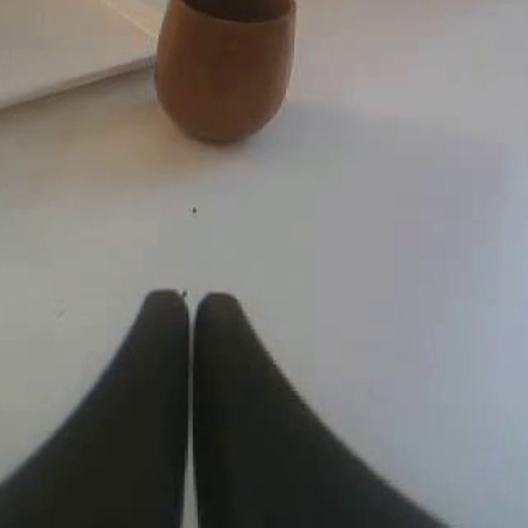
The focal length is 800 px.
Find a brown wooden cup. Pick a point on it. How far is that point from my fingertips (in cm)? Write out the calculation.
Where the fingertips would meet: at (193, 386), depth ≈ 12.0 cm
Brown wooden cup: at (226, 38), depth ≈ 39.7 cm
Forward = object depth - fingertip depth = 39.7 - 12.0 = 27.7 cm
Right of the fingertips ≈ 2.0 cm
Down from the fingertips ≈ -9.4 cm
Distance = √(forward² + right² + down²) = √(27.7² + 2.0² + (-9.4)²) = 29.3 cm
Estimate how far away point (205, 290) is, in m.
0.35
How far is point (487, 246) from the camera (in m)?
0.40
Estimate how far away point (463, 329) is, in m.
0.35
